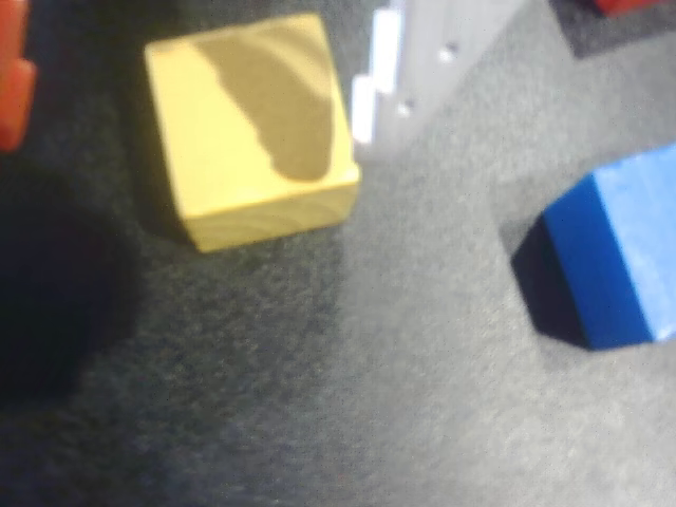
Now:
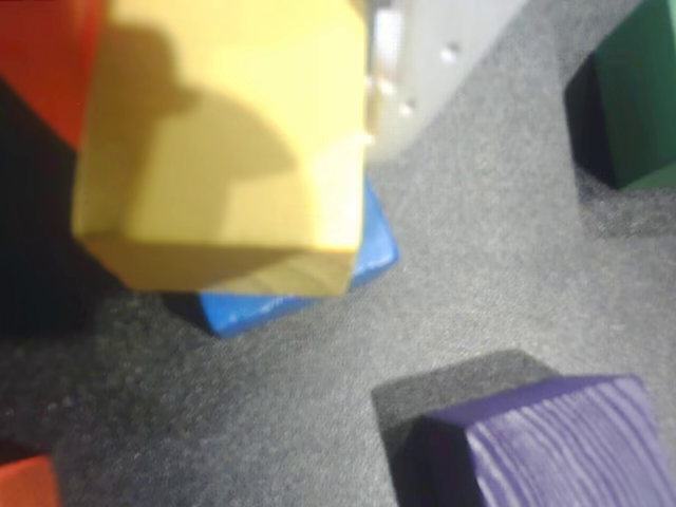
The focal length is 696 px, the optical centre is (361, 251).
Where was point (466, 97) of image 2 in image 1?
out of view
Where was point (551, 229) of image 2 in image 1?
out of view
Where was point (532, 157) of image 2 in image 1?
out of view
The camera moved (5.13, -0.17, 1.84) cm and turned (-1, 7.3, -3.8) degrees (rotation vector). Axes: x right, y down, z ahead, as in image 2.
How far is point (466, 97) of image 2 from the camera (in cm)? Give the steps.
In image 1: out of view, so can't triangulate
Depth ≈ 10.0 cm
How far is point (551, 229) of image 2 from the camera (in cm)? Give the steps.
In image 1: out of view, so can't triangulate
Depth ≈ 9.8 cm
